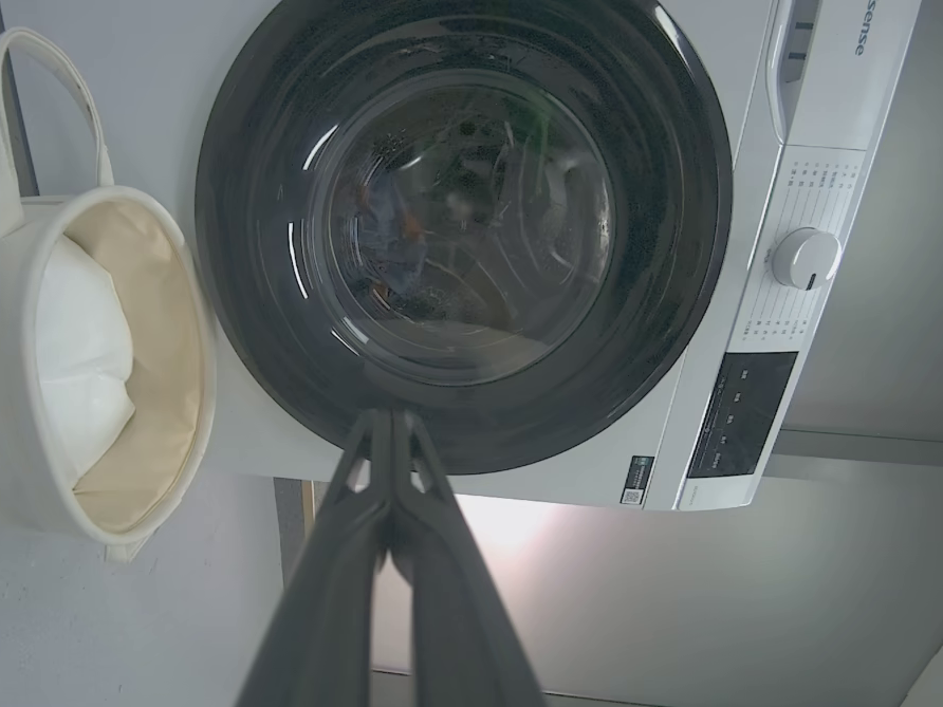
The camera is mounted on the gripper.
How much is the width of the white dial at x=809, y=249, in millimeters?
54 millimeters.

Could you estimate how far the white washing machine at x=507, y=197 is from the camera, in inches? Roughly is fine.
20 inches.

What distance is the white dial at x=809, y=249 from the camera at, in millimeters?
451 millimeters.

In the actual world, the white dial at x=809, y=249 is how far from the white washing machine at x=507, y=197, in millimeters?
276 millimeters.

